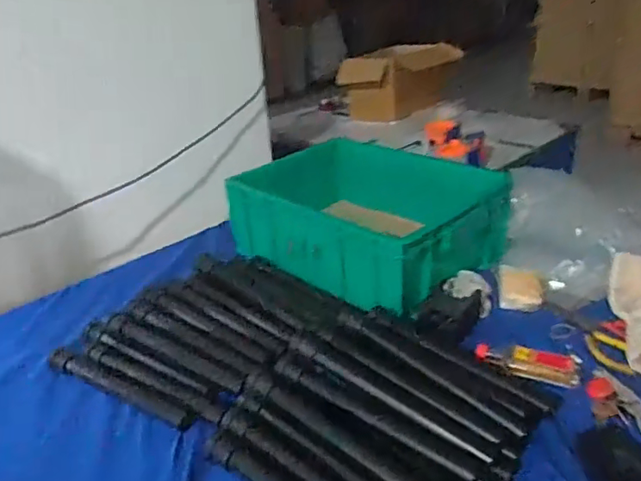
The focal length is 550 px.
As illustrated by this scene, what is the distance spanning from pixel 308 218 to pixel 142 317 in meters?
0.28

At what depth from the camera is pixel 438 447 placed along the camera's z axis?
0.57m

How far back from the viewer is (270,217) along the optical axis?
0.94 m

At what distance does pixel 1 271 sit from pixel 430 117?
1.31 meters

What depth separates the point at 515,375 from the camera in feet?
2.27

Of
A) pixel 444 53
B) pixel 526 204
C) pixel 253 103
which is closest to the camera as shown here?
pixel 526 204

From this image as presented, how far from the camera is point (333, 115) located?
6.858 feet

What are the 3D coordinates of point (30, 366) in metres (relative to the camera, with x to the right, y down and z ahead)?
(-0.406, 0.177, 0.765)

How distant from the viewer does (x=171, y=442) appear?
0.64 meters

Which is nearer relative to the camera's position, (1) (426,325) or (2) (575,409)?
(2) (575,409)

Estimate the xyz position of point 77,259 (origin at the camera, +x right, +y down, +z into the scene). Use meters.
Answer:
(-0.538, 0.041, 1.212)

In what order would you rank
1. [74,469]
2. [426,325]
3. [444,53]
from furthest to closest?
[444,53] → [426,325] → [74,469]

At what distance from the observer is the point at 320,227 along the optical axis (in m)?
0.83

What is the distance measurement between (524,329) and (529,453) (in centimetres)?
23.0

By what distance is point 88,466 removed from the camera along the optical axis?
63.0 centimetres

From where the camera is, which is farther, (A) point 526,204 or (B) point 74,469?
(A) point 526,204

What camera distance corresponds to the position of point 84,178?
1194 millimetres

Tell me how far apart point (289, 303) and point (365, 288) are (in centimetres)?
12.5

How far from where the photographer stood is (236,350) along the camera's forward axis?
735 mm

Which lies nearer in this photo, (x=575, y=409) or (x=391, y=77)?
(x=575, y=409)

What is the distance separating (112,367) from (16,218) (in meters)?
0.56

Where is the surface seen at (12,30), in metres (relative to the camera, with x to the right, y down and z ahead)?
(-0.605, -0.412, 1.071)

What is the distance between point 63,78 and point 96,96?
0.07 m
